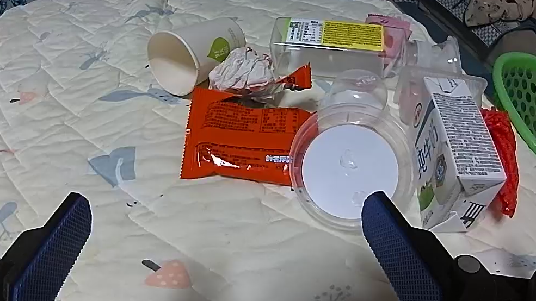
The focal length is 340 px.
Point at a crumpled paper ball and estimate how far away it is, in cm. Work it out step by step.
Location: (244, 69)
Opposite edges: (212, 69), (274, 69)
Apparent span = 274 − 212 = 62 px
True span ≈ 5.4 cm
Depth = focal length × true span ÷ apparent span = 340 × 5.4 ÷ 62 = 29.6 cm
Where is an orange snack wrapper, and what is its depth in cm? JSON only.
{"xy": [241, 139], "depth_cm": 25.3}
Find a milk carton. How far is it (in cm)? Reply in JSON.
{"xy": [461, 150], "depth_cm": 16.8}
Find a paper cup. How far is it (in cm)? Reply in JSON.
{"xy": [195, 58], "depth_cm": 28.8}
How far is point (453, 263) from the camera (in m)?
0.062
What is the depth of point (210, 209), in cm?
22.8
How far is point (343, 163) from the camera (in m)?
0.229
